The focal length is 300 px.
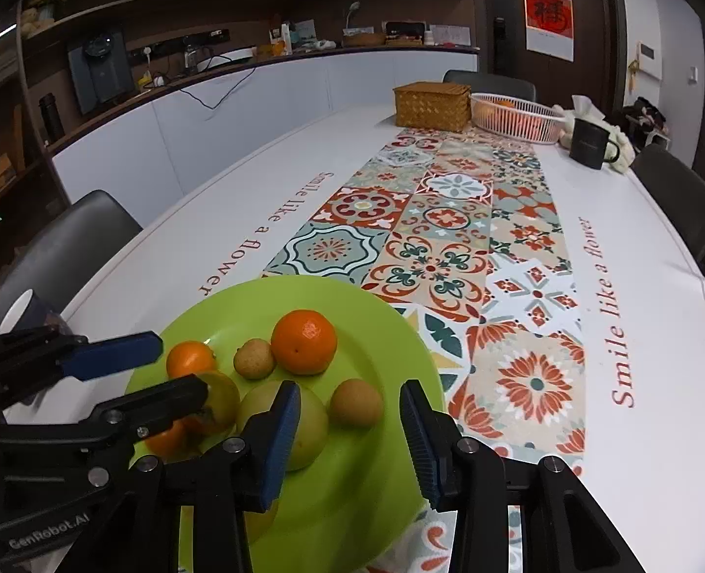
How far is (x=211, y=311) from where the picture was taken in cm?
22.1

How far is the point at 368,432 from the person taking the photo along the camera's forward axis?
0.506 ft

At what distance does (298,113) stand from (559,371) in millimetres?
1616

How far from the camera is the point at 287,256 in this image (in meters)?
0.292

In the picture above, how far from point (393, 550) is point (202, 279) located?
0.287 metres

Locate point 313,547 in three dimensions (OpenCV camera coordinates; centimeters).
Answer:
(-1.8, 12.2, 10.2)

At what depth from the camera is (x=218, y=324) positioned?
21.6 cm

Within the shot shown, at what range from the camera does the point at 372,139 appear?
1.826 ft

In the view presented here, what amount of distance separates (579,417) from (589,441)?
0.019m

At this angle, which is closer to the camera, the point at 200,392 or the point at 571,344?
the point at 200,392

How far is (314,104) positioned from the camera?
1480 millimetres

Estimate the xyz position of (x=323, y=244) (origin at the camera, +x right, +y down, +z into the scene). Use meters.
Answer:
(-0.029, -0.042, 0.302)

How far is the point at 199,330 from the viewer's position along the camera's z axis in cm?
21.1

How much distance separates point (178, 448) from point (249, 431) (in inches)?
4.04

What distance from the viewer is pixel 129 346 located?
12.1 centimetres

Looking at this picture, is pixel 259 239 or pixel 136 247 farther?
pixel 136 247

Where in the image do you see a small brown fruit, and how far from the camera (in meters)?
(357,403), 0.148 meters

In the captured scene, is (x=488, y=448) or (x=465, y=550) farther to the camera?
(x=488, y=448)

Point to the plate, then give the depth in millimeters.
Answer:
(370,509), 116 millimeters
